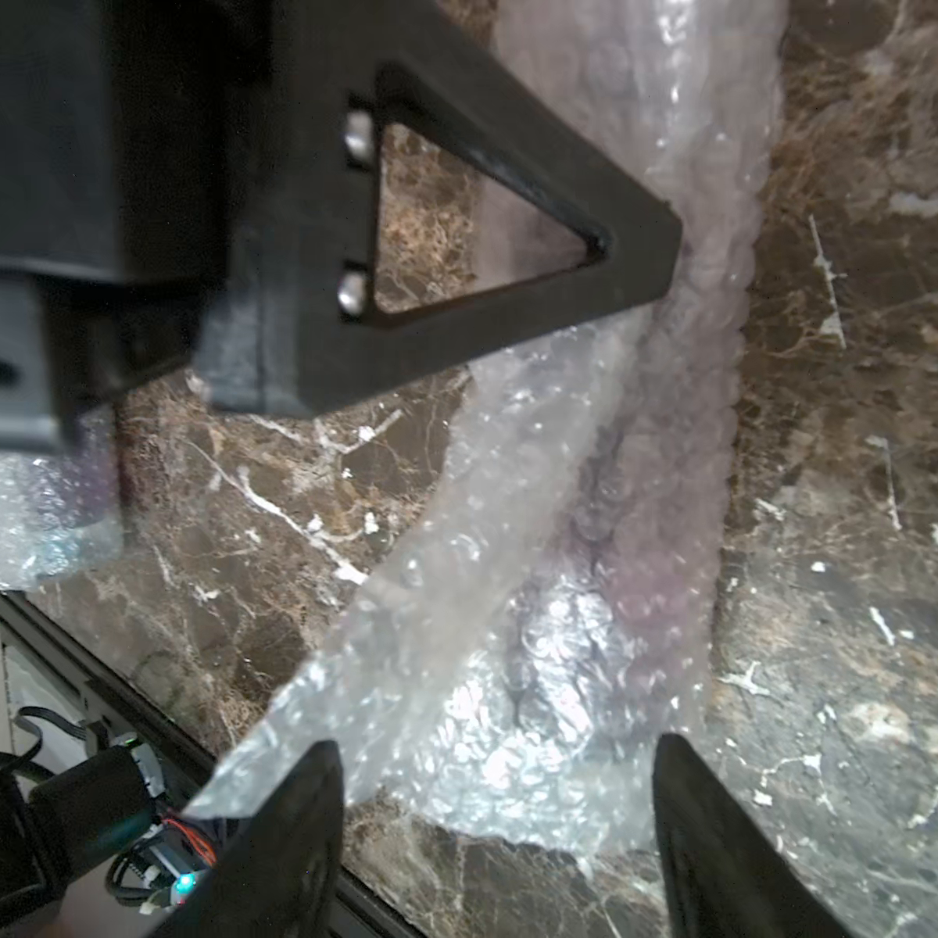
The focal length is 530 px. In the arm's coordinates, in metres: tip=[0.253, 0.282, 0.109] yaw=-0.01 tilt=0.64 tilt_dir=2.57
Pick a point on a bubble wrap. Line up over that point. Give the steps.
Bubble wrap: pixel (33, 510)
Spot straight below the gripper: (656, 590)
Error right in the picture ≈ -0.368 m
Error up in the picture ≈ -0.010 m (measured in the arm's xy plane; from this camera angle, the point appears above the landing spot)
Picture right, in the arm's axes = (cos(yaw), sin(yaw)) = (cos(-0.01), sin(-0.01)) = (1.000, -0.010)
Picture up, in the arm's axes = (-sin(yaw), cos(yaw)) = (0.010, 1.000)
Move = error right × picture right + error up × picture up = -0.368 × (1.000, -0.010) + (-0.010) × (0.010, 1.000) = (-0.368, -0.006) m
Goal = tip + move = (0.253, 0.282) + (-0.368, -0.006) = (-0.115, 0.276) m
Distance to move = √((-0.368)² + (-0.006)²) = 0.368 m
Lined up before the move (within 0.02 m)? 0.368 ≥ 0.02, so no
